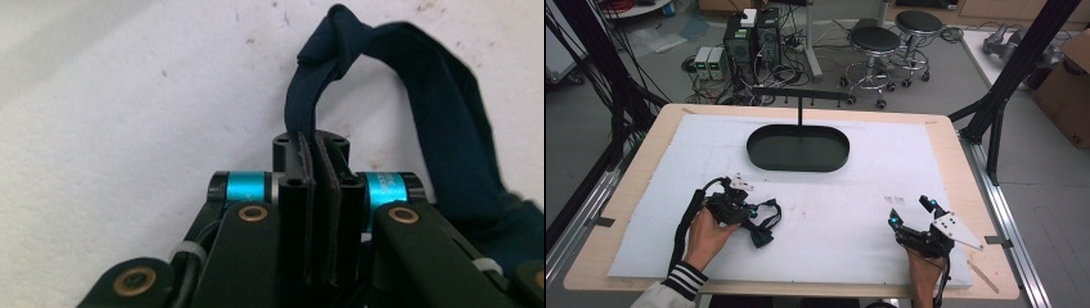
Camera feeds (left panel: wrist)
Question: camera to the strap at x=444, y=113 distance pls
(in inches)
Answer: Maybe 4.2 in.

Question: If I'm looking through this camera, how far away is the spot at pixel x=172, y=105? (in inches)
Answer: Its depth is about 5.3 in.

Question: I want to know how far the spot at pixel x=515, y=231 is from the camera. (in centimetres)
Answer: About 9.5 cm.

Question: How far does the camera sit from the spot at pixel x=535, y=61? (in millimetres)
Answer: Around 137 mm.

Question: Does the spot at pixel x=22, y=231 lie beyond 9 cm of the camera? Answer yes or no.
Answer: Yes

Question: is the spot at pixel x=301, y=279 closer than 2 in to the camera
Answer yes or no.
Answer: No

